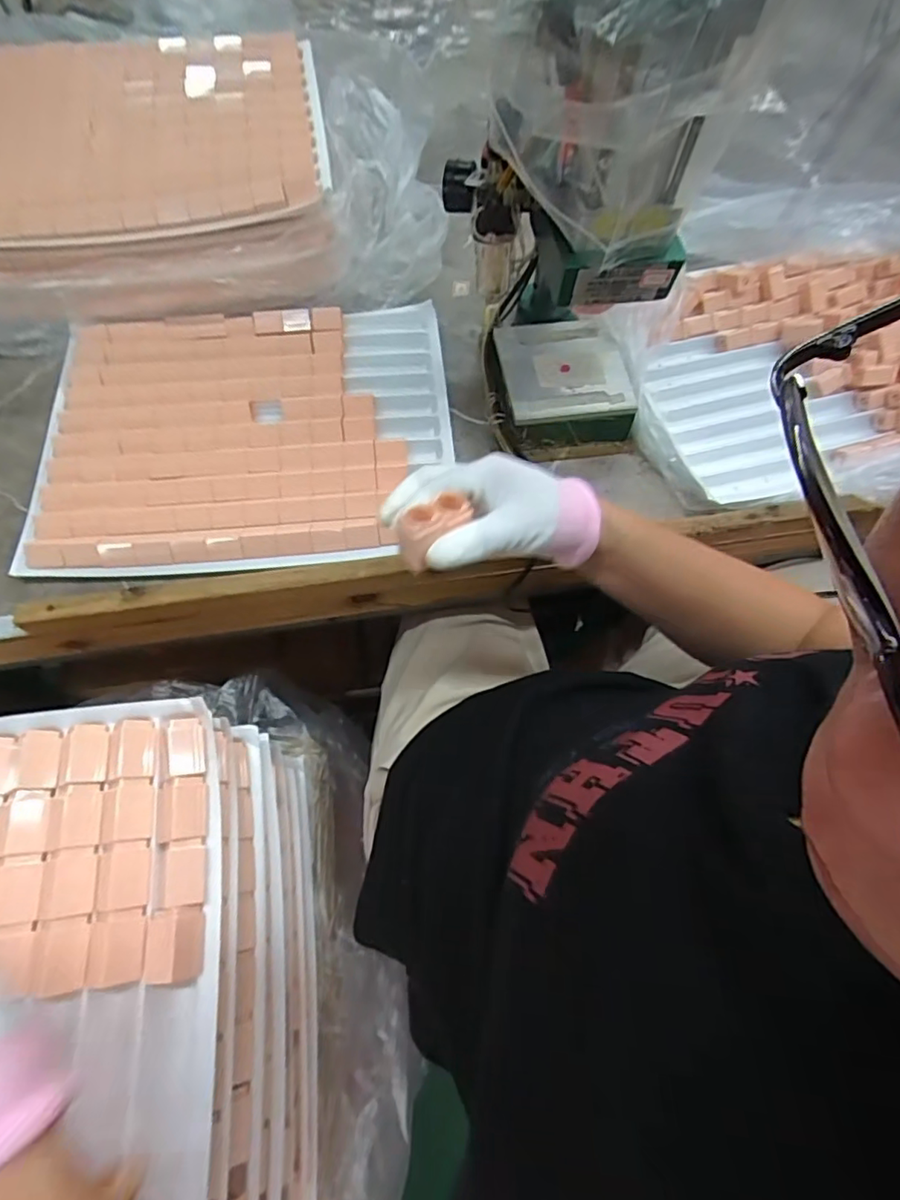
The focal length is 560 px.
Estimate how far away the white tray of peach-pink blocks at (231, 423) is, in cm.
55.2
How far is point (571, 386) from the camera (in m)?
0.554
